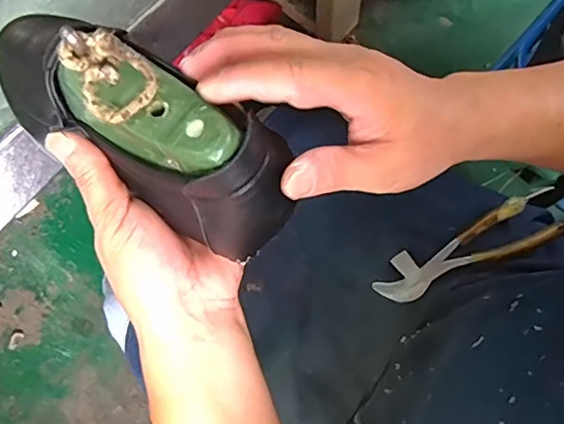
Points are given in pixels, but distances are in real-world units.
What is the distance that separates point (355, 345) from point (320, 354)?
0.035 meters

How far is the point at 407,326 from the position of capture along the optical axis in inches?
19.25

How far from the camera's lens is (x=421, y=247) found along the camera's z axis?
0.493 metres

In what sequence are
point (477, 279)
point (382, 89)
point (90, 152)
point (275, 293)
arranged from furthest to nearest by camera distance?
1. point (275, 293)
2. point (477, 279)
3. point (90, 152)
4. point (382, 89)

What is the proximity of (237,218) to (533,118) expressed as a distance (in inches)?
6.99

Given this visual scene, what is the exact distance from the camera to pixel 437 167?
0.276 meters

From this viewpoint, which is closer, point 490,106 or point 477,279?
point 490,106

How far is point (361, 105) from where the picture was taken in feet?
0.820

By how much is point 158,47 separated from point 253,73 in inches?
9.35

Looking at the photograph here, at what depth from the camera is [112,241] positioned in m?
0.277

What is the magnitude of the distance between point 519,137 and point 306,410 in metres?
0.304

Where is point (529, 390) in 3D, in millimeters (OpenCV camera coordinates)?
(148, 106, 309)

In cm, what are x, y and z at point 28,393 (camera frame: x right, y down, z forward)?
(-48.8, 34.9, 103.0)

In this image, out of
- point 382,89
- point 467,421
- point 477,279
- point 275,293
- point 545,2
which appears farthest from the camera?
point 545,2

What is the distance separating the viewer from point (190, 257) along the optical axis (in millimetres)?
293

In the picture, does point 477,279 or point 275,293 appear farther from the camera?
point 275,293

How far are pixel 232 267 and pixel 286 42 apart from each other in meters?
0.130

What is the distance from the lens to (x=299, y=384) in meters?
0.486

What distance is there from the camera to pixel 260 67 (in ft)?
0.780

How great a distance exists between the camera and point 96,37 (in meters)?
0.245

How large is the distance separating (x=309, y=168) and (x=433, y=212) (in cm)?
29.4

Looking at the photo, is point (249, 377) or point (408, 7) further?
point (408, 7)

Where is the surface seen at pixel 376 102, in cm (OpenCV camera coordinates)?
(4.6, -5.4, 25.0)
